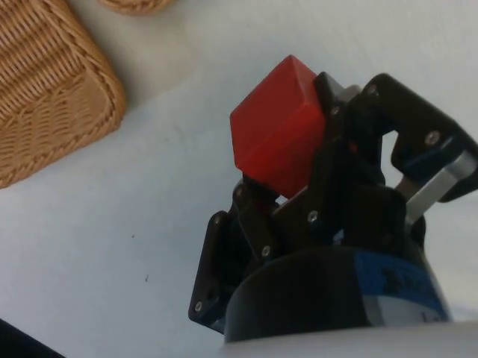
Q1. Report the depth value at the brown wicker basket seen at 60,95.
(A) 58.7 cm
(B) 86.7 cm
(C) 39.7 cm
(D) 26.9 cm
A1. C

